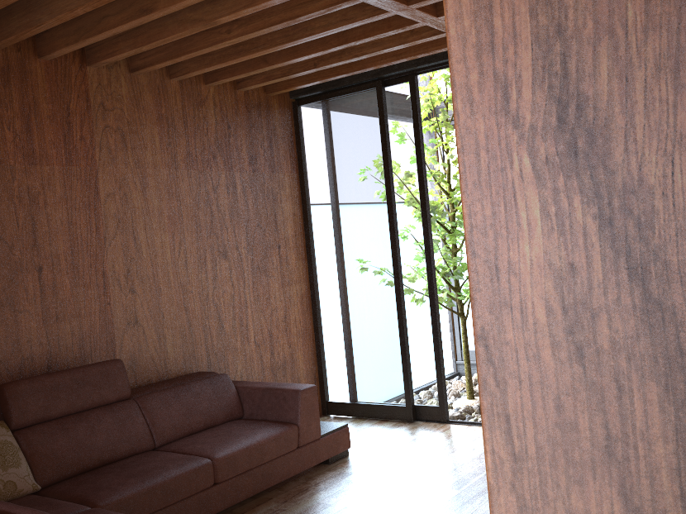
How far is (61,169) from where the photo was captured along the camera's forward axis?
376cm

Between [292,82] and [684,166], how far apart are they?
481cm

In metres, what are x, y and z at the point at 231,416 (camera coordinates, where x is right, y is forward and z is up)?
(-0.62, 4.06, -0.88)

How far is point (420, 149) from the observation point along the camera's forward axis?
4.72 meters

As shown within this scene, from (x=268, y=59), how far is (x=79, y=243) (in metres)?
1.49

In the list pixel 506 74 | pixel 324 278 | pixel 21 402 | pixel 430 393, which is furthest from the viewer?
pixel 324 278

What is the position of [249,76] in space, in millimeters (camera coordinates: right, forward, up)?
(-605, 4748, 1166)

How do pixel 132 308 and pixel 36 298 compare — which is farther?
pixel 132 308

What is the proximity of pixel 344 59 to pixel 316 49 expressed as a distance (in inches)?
11.1

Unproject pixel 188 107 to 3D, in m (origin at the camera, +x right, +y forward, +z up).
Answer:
(-0.94, 4.47, 0.91)

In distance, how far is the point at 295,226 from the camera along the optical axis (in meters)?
5.20

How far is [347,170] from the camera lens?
5.03 m

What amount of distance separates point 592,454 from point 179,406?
3752mm

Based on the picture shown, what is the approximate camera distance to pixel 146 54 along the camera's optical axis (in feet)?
13.3

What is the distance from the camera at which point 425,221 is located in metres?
4.73

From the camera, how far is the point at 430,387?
482 centimetres

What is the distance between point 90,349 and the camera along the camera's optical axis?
382 centimetres

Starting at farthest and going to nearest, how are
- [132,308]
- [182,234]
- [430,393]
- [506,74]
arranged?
[430,393] → [182,234] → [132,308] → [506,74]

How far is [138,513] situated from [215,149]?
2.35 metres

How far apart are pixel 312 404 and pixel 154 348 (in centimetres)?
95

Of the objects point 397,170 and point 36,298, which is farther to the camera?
point 397,170

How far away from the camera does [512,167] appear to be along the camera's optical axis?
29cm
